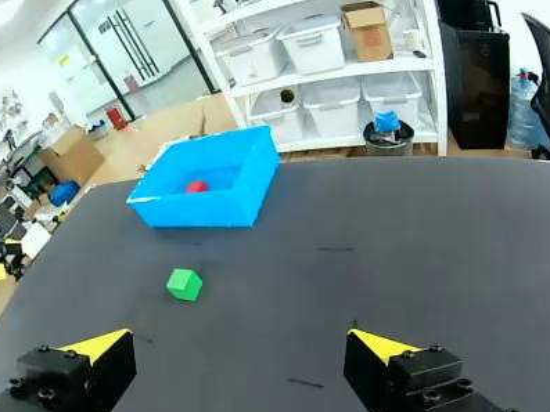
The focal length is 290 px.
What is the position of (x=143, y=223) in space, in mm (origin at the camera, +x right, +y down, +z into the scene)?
(-252, 30, 523)

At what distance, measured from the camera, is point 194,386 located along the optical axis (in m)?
0.262

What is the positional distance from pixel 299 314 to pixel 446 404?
9.84 inches

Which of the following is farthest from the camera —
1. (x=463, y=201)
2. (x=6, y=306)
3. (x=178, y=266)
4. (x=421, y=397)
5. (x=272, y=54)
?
(x=272, y=54)

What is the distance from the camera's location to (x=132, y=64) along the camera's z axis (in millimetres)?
3414

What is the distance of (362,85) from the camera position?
149.6 centimetres

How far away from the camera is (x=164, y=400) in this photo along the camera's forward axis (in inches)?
10.04

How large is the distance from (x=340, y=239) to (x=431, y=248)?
0.371 feet

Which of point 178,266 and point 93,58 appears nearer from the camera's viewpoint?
point 178,266

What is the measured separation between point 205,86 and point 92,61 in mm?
1936

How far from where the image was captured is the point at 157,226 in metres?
0.491

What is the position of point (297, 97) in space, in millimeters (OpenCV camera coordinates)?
(124, -584, 1495)

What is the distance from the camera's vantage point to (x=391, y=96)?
132.1 centimetres

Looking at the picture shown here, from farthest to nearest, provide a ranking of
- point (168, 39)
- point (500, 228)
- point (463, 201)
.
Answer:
point (168, 39)
point (463, 201)
point (500, 228)

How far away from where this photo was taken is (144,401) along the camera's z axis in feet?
0.844

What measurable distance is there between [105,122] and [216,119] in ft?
8.705

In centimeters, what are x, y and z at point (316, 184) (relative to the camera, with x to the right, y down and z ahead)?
(6.3, -3.3, 44.1)

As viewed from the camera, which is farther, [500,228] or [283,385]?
[500,228]

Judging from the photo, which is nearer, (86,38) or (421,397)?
(421,397)

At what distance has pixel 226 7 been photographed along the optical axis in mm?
1355

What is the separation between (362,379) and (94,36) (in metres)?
4.719

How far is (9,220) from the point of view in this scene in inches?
91.30

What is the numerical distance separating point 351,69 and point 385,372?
1390 millimetres
